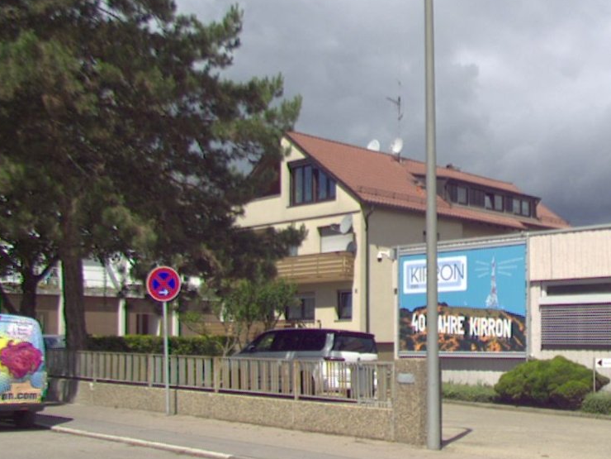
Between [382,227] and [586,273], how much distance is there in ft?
44.8

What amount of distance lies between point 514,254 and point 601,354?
389 centimetres

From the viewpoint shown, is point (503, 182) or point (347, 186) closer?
point (347, 186)

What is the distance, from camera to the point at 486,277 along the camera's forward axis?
77.8 ft

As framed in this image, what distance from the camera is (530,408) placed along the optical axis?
808 inches

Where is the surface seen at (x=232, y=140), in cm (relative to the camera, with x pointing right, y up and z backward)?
(-145, 180, -1826)

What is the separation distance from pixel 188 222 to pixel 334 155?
1716 centimetres

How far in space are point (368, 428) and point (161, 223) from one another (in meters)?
9.82

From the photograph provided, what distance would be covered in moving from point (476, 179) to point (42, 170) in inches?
1199

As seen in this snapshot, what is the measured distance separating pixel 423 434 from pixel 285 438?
6.92 ft

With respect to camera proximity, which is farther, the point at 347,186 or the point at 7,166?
the point at 347,186

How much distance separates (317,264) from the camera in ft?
112

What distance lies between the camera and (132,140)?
72.0 feet

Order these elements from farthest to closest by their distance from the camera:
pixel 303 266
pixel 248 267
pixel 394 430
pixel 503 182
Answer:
pixel 503 182 > pixel 303 266 > pixel 248 267 > pixel 394 430

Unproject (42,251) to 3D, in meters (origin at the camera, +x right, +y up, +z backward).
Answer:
(-7.22, -0.66, -25.15)

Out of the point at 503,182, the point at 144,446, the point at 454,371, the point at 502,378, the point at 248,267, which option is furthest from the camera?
the point at 503,182

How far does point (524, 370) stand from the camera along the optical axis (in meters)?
20.8

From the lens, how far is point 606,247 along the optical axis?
20778mm

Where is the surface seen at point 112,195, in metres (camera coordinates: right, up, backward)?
(-3.86, 0.63, -18.25)

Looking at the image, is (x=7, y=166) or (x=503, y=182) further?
(x=503, y=182)

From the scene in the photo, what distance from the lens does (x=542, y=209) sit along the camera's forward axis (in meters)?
45.1

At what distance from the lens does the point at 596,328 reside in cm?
2070

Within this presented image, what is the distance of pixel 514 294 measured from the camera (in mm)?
22888
